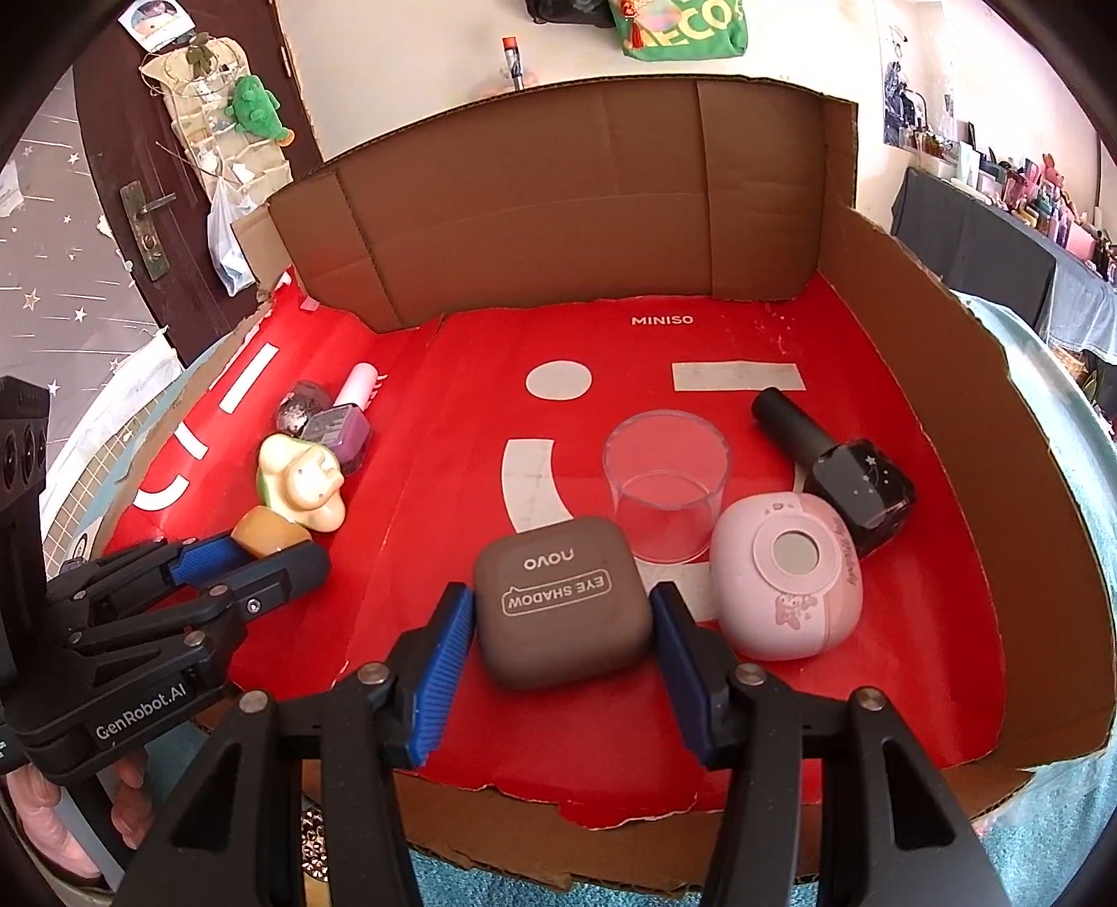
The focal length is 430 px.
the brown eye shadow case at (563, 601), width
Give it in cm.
Looks like 4.7 cm.
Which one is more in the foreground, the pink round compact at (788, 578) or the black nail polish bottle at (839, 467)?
Going with the pink round compact.
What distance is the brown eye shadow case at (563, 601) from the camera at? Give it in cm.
I'd estimate 11.2 cm.
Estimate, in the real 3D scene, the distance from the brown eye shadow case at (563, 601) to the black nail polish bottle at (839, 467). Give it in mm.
Roughly 100 mm.
